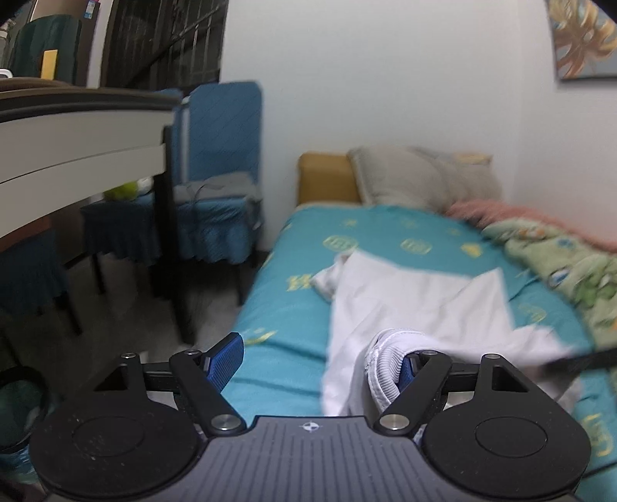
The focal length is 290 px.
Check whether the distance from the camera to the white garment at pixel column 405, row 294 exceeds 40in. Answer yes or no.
No.
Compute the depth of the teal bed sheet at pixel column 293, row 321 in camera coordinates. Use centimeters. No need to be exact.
42cm.
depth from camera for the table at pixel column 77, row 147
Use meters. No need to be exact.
0.32m.
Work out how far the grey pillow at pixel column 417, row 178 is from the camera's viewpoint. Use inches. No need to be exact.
40in.
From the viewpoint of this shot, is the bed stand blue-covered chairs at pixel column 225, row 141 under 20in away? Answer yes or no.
No.
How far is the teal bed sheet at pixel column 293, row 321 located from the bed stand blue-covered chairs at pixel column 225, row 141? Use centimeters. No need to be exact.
108cm.
